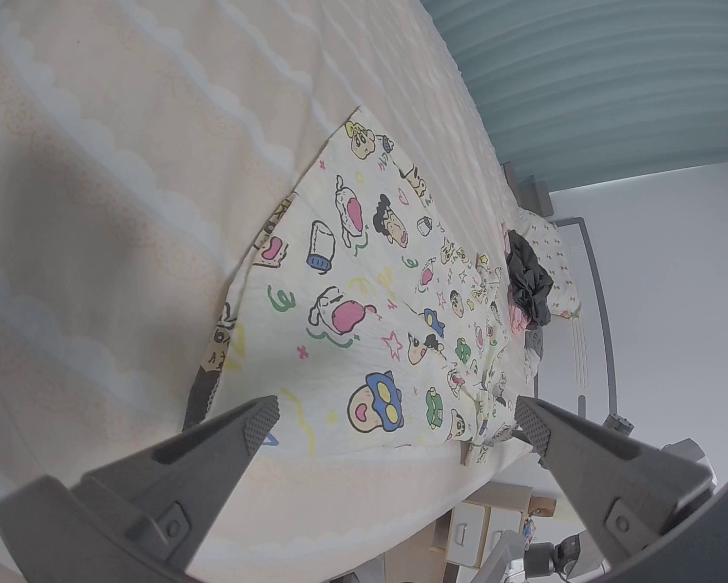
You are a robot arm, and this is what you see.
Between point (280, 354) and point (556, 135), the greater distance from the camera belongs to point (556, 135).
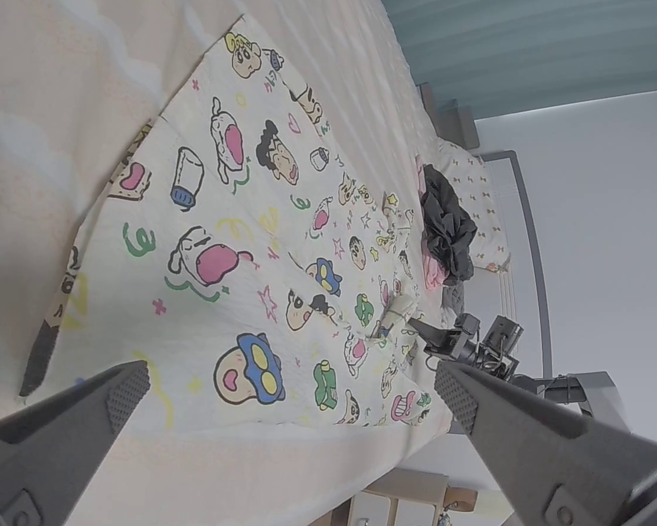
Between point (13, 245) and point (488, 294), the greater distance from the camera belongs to point (488, 294).
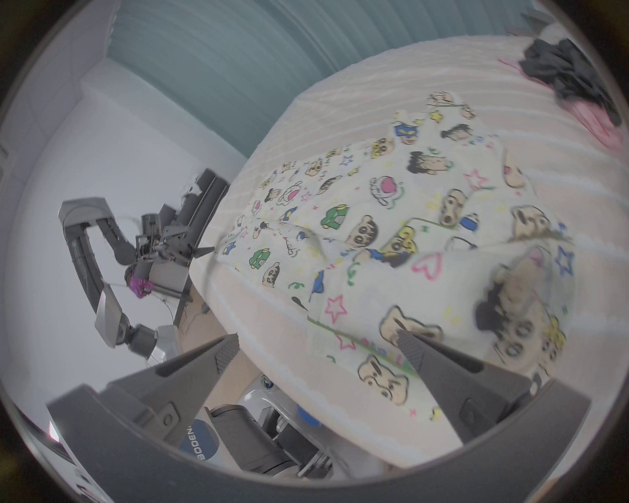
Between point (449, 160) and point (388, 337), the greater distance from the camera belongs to point (449, 160).
